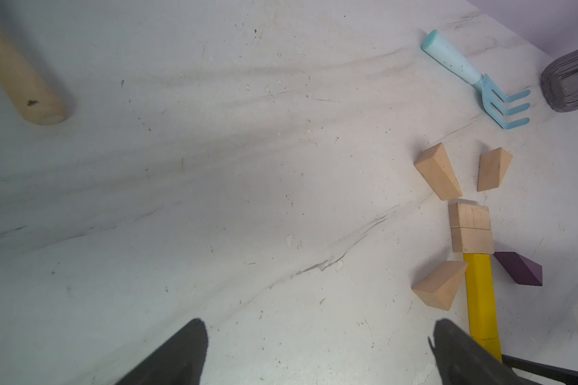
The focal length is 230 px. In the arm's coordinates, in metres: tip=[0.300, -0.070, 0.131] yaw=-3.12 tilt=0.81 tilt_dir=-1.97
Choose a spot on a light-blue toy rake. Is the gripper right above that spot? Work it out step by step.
Light-blue toy rake: at (436, 46)
Going straight down, the gripper lands at: (270, 298)
Gap right in the image ≈ 0.210 m
Gap up in the image ≈ 0.306 m
Image right, in the arm's axes = (cos(yaw), sin(yaw)) = (cos(-3.12), sin(-3.12)) = (-1.000, -0.022)
Image up, in the arm's axes = (-sin(yaw), cos(yaw)) = (0.022, -1.000)
Move = gap right × image right + gap up × image up = 0.210 × (-1.000, -0.022) + 0.306 × (0.022, -1.000) = (-0.203, -0.311) m
New position = tip + move = (0.300, -0.070) + (-0.203, -0.311) = (0.097, -0.381) m
Length of the move = √((-0.203)² + (-0.311)²) = 0.371 m
Lined up (within 0.02 m)? 0.371 ≥ 0.02, so no
